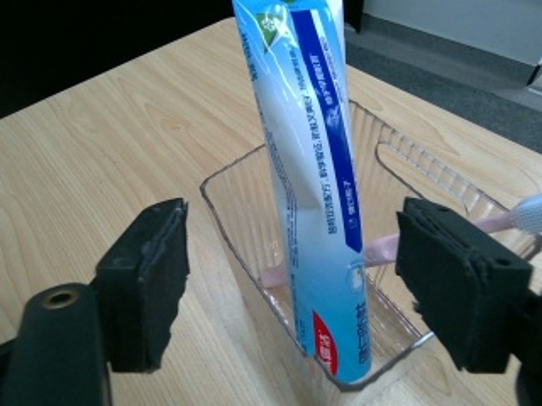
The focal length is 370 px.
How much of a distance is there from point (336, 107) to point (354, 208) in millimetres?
45

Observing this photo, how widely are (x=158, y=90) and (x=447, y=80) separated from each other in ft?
4.27

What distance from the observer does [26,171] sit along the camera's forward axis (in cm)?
34.7

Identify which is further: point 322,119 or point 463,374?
point 463,374

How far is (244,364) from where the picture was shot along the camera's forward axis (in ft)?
0.72

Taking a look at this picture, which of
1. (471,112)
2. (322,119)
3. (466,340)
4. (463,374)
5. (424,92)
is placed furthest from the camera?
(424,92)

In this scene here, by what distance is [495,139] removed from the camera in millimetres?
326

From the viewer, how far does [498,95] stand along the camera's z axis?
51.67 inches

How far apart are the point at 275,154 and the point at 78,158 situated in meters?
0.27

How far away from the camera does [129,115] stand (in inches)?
15.43

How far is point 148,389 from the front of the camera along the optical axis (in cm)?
21.4

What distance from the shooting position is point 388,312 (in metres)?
0.23

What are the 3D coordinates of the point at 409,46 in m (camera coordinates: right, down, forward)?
(0.582, -0.663, 1.565)

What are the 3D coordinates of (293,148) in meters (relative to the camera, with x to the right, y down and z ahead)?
(0.010, -0.024, 0.158)

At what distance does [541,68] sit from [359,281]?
1.55 meters

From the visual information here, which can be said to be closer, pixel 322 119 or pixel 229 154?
pixel 322 119

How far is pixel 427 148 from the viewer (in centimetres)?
32.5
